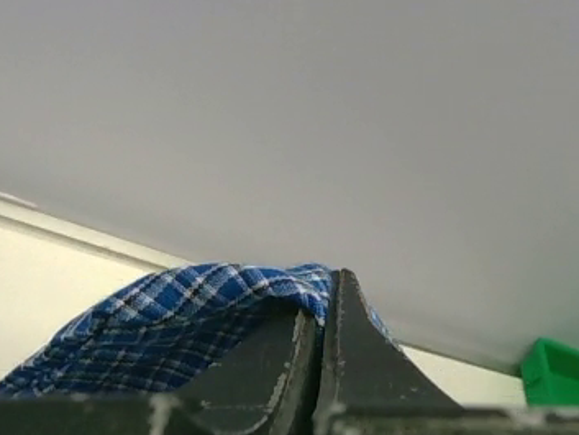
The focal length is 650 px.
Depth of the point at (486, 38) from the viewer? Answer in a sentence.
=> The point at (486, 38) sits about 22.5 in away.
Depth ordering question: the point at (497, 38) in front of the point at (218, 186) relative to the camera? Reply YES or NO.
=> YES
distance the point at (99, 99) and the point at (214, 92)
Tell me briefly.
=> ~4.5 in
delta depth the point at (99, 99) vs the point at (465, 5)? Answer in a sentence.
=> The point at (99, 99) sits 4.2 in further back.
